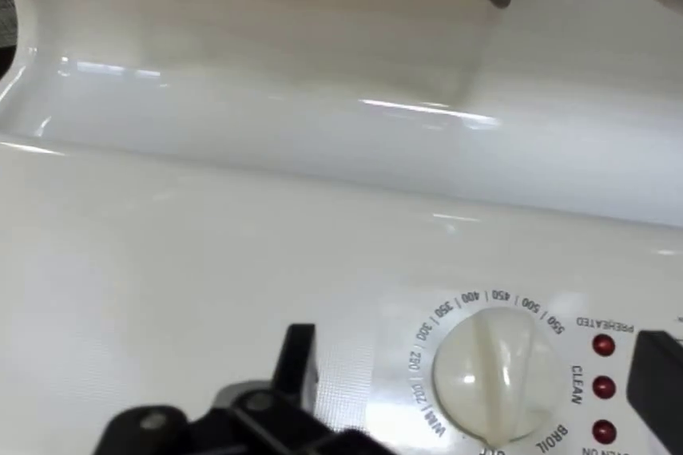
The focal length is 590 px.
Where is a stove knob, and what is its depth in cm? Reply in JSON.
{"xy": [499, 376], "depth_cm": 23.1}
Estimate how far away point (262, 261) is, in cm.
25.9
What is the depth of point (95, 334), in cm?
24.5
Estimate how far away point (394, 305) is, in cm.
25.3
